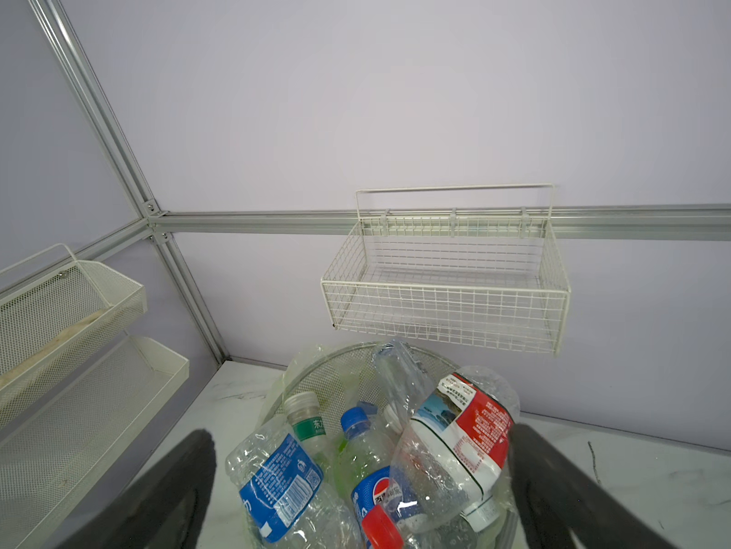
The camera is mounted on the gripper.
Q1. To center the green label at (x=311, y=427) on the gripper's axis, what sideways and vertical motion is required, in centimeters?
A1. 5.2 cm left, then 21.6 cm down

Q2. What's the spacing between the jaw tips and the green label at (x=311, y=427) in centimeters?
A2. about 28.0 cm

